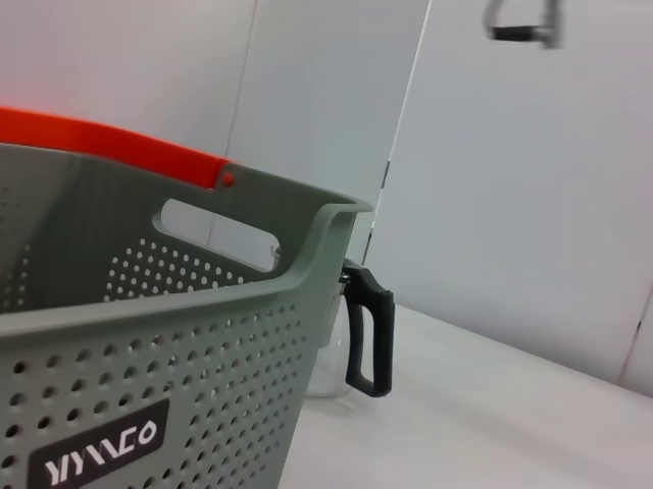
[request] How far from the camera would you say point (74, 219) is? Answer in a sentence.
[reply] Point (74, 219) appears at a camera distance of 45.9 centimetres.
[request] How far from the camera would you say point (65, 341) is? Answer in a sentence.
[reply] Point (65, 341) appears at a camera distance of 19.0 centimetres.
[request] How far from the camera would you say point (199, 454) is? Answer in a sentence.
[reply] Point (199, 454) appears at a camera distance of 27.5 centimetres.
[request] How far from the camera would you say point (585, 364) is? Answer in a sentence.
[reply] Point (585, 364) appears at a camera distance of 85.6 centimetres.
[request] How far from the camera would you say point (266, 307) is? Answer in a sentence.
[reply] Point (266, 307) appears at a camera distance of 28.1 centimetres.
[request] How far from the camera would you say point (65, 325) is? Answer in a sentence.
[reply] Point (65, 325) appears at a camera distance of 18.0 centimetres.
